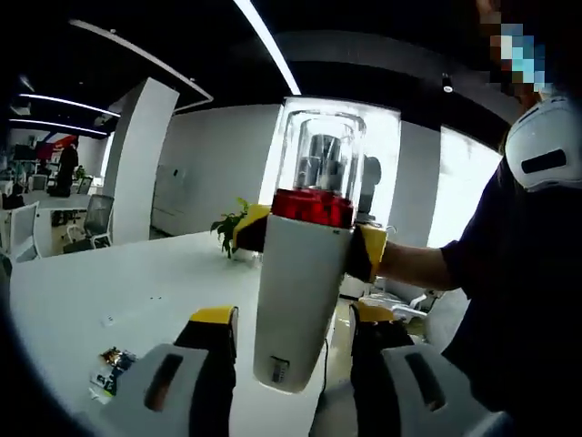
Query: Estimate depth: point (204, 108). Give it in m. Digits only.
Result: 2.89
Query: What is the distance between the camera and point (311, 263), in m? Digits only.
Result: 0.08
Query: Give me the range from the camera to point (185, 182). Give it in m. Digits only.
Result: 2.97
